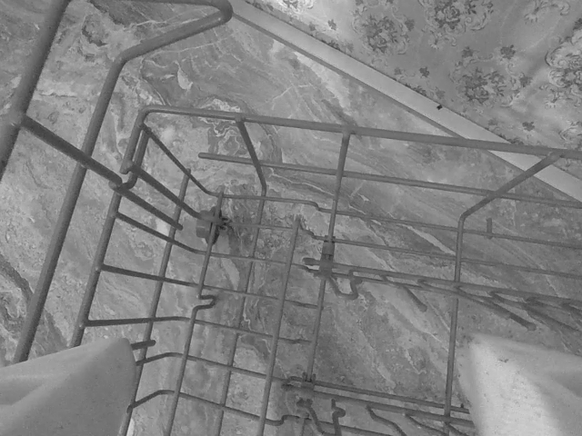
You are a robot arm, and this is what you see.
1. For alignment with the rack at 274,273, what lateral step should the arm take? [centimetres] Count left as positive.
+1.8
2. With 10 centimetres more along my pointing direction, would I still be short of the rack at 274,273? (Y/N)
Y
